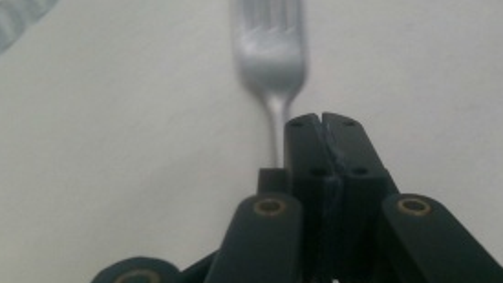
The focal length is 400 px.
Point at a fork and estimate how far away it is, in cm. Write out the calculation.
Location: (269, 48)
Edges: (238, 66), (304, 66)
Apparent size = 304 - 238 = 66 px
True size ≈ 2.2 cm
Depth = focal length × true size / apparent size = 400 × 2.2 / 66 = 13.3 cm
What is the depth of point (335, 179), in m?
0.083
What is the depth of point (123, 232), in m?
0.119
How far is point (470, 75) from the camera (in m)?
0.147
